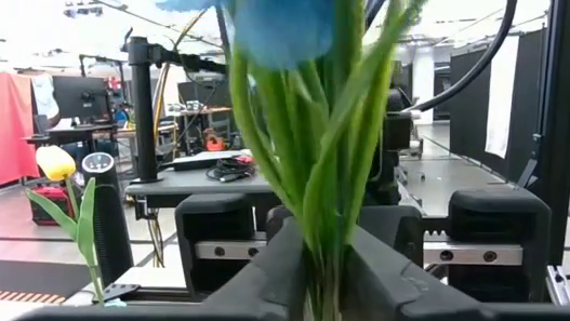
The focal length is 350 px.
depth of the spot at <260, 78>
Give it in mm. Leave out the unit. 75
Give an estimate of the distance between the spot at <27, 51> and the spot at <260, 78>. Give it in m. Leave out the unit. 5.729
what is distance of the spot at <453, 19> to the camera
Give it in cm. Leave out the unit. 402.5
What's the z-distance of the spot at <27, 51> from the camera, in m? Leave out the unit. 4.543
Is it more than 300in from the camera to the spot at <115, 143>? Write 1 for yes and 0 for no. 0
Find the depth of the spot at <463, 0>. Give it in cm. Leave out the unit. 394.2
